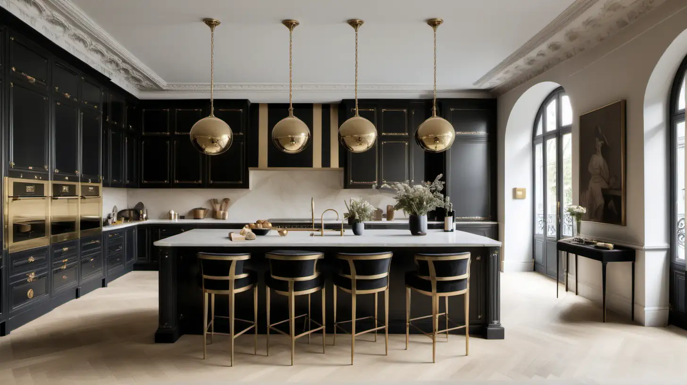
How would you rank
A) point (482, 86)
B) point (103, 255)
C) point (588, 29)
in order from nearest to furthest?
point (588, 29), point (103, 255), point (482, 86)

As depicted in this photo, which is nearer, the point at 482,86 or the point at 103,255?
the point at 103,255

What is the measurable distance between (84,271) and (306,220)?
9.97 ft

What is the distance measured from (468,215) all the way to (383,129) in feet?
6.35

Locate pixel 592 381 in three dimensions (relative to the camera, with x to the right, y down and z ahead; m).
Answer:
(1.63, 1.24, 2.53)

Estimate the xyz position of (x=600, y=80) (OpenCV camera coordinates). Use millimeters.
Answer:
(2711, -1181, 4066)

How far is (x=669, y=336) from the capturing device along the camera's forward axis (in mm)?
3303

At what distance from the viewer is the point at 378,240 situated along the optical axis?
3219mm

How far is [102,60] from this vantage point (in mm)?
4750

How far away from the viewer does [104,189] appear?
19.3 ft

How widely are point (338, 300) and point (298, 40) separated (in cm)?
274

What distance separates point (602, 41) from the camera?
4.03 metres

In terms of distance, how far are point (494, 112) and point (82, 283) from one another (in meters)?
6.19

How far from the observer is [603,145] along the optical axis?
4.03 metres

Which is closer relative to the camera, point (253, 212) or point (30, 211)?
point (30, 211)

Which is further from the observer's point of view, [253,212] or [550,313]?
[253,212]

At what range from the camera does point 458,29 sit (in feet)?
12.8

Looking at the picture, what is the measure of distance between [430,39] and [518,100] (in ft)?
7.20

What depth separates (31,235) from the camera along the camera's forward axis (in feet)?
11.8

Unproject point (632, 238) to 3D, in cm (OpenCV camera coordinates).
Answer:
(278, 44, 370)

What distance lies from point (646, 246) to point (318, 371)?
3165 millimetres

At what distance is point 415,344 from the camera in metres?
3.13

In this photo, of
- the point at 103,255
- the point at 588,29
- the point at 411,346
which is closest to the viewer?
the point at 411,346
